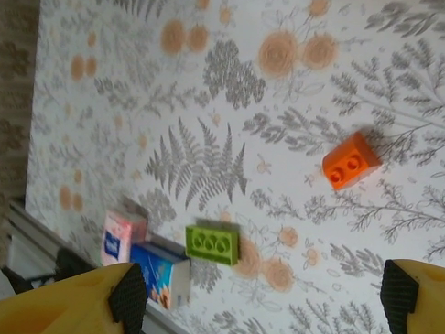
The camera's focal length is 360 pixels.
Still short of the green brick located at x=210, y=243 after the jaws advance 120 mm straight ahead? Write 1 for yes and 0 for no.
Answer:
1
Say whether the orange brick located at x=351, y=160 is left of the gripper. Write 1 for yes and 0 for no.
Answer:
0
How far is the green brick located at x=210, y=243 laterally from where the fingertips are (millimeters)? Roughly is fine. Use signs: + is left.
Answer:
49
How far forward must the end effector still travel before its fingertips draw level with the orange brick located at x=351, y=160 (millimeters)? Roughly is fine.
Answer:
150
